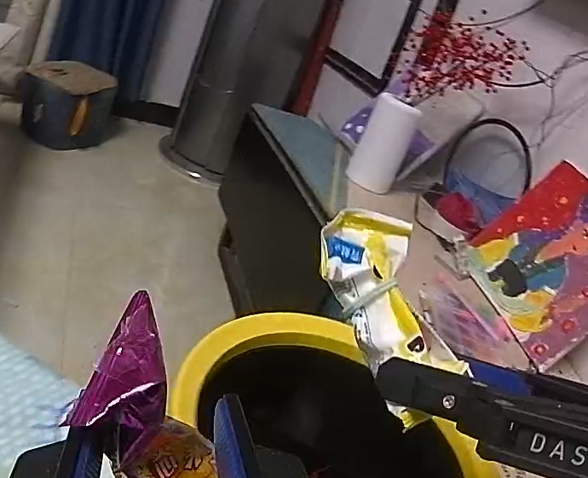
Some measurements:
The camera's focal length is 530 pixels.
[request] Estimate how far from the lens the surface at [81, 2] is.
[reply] roughly 1692 millimeters
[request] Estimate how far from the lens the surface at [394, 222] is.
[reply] roughly 258 millimeters
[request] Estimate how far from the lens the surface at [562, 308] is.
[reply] roughly 774 millimeters
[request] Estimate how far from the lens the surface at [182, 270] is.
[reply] roughly 1352 millimeters
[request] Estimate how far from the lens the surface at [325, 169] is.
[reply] roughly 1091 millimeters
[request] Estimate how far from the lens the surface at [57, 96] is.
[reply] roughly 1540 millimeters
